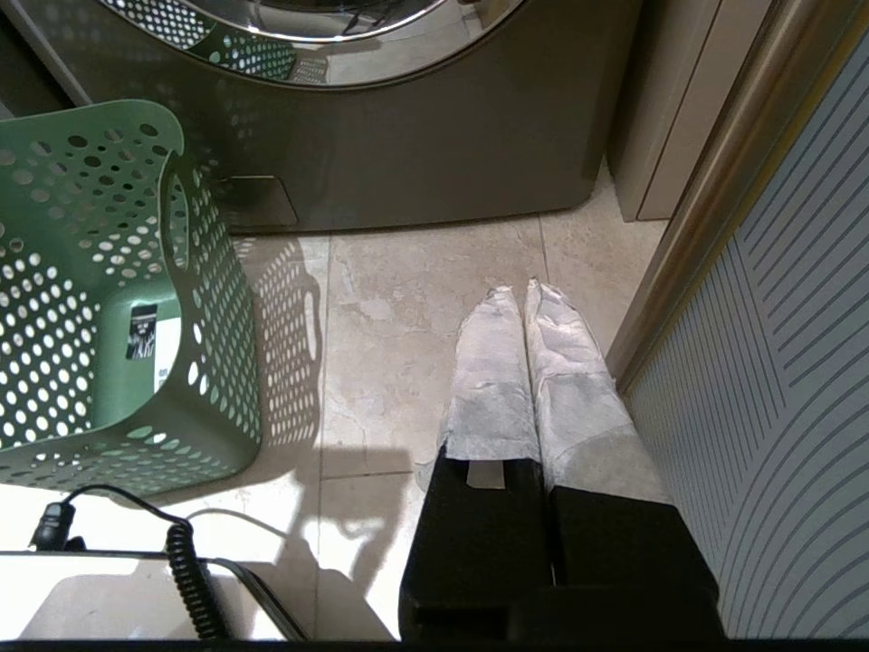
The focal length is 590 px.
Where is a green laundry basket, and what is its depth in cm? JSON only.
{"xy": [27, 271], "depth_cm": 71.0}
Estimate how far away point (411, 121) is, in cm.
72.6
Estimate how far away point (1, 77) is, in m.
0.670
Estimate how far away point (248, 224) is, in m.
0.888
